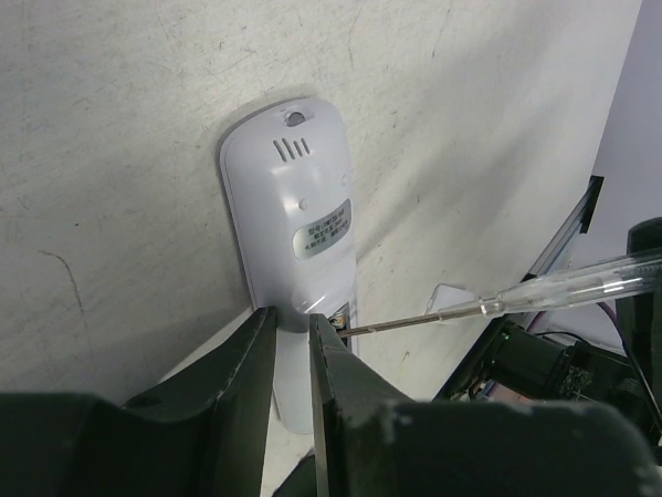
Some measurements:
Query: Am I, at my fingertips, closer than 280 mm to the screwdriver?
[A] No [B] Yes
Result: B
